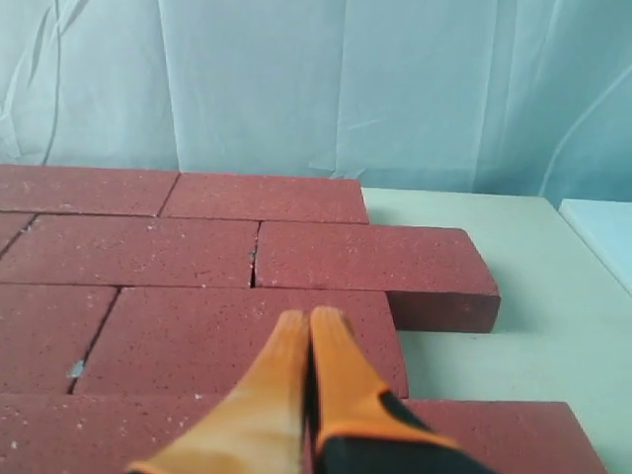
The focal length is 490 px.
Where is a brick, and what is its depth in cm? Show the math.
Position in the image: (433, 274)
Endpoints: (256, 271), (494, 281)
Size in pixels = √((494 − 256)² + (281 − 271)²) = 238 px
Real size ≈ 23.1 cm
Depth = focal length × real size ÷ size in pixels = 490 × 23.1 ÷ 238 = 47.6 cm
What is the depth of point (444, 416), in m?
0.339
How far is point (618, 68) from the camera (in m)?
0.677
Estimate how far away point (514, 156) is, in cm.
74.4
